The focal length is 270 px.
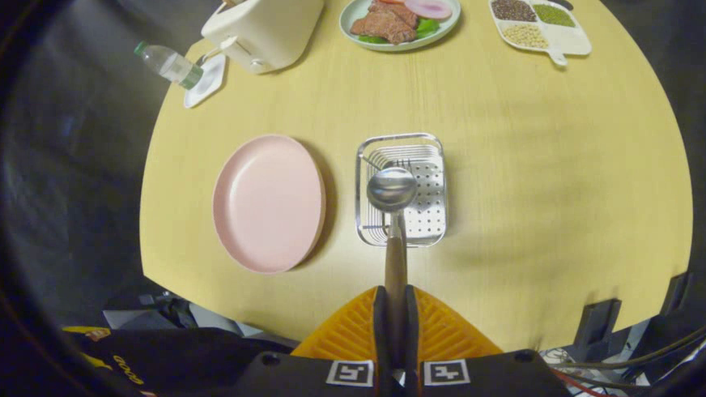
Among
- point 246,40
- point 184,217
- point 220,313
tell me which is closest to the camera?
point 246,40

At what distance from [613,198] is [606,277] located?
0.123m

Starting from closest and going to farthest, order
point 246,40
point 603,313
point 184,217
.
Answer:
point 603,313, point 246,40, point 184,217

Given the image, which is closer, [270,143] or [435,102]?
[435,102]

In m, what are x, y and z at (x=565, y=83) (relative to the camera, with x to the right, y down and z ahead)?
(0.300, -0.193, 0.256)

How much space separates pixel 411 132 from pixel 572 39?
337 millimetres

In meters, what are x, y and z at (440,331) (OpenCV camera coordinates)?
(0.033, 0.064, 0.092)

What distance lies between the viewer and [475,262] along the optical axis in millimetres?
281

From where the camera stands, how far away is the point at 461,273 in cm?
28.5

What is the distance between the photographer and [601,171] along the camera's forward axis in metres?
0.228

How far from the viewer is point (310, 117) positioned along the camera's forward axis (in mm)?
393

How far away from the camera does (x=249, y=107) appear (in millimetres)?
447

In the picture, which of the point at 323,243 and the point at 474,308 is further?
the point at 323,243

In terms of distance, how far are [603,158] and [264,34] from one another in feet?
1.761

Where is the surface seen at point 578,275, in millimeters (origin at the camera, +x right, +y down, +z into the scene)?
(269, 116, 225)

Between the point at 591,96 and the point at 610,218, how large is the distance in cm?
20.9

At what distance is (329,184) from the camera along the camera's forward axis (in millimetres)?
364

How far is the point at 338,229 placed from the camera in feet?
1.152

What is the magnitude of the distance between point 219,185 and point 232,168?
1.57 inches

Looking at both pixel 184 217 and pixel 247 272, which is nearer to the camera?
pixel 247 272

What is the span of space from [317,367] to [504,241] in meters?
0.277

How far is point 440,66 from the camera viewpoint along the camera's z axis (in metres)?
0.330

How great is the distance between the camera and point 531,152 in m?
0.271
